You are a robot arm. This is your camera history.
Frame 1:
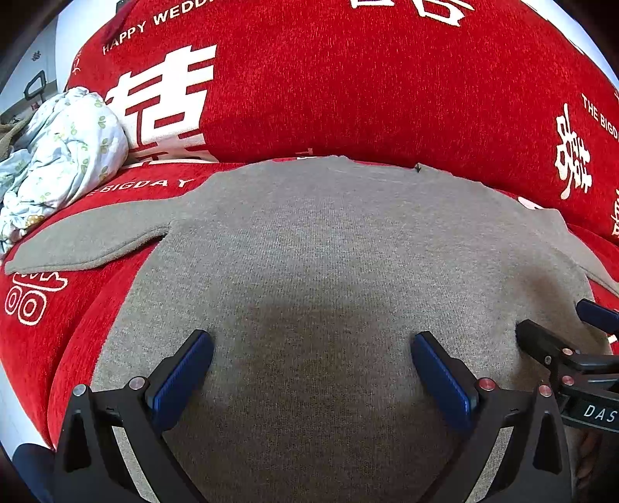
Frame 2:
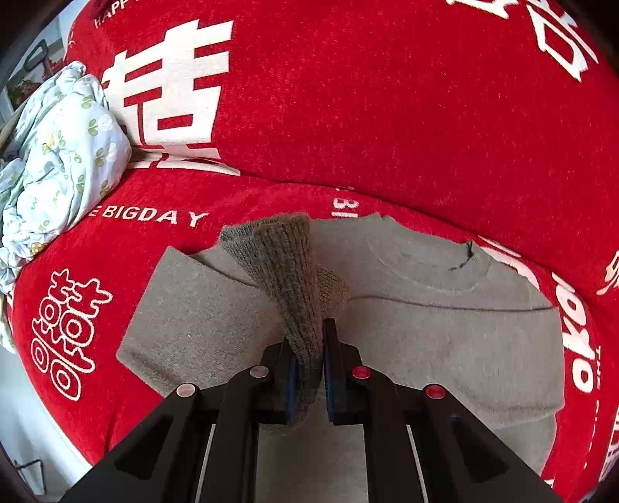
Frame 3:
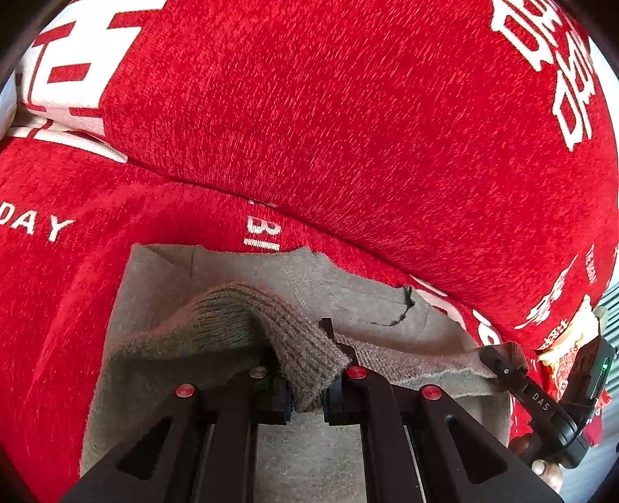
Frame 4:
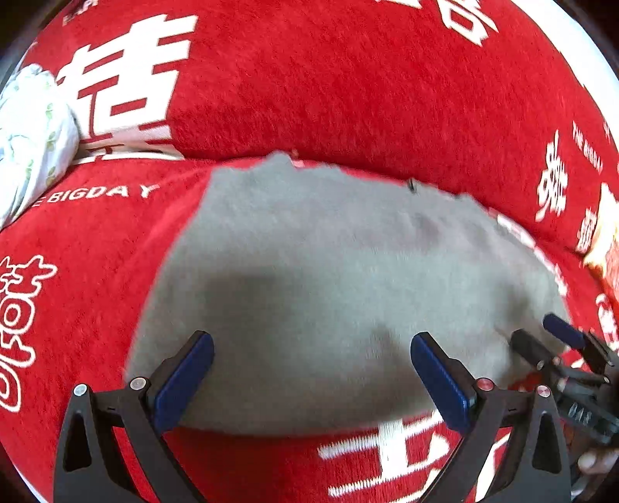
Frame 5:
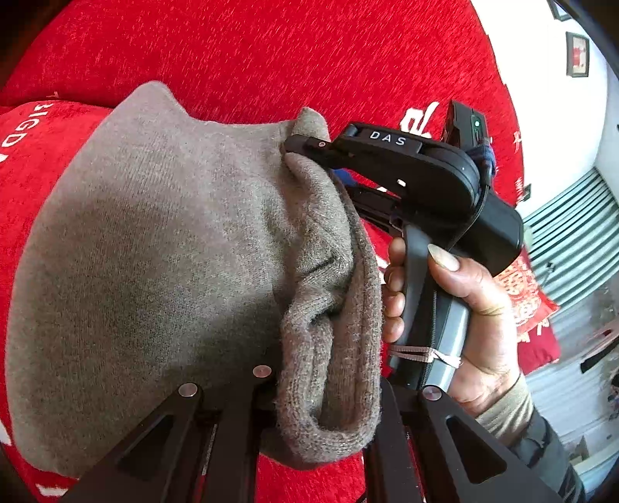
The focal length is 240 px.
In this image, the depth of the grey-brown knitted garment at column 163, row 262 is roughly 10 cm.
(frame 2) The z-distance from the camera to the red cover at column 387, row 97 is 19 cm.
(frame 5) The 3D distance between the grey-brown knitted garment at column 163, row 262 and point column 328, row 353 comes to 8 cm.
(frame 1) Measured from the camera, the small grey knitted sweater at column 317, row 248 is 16 cm away.
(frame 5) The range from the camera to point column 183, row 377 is 9 cm.
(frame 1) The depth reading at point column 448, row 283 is 13 cm.
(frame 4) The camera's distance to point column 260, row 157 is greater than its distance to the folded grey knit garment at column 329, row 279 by 18 cm.
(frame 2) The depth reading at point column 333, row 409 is 7 cm.
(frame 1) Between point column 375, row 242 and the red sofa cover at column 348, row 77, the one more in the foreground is point column 375, row 242.
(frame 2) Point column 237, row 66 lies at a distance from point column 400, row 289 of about 33 cm.
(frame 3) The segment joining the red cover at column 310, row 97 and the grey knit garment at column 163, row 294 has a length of 16 cm.
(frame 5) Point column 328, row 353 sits 9 cm from the camera.
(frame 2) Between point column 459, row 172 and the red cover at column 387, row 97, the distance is 11 cm.
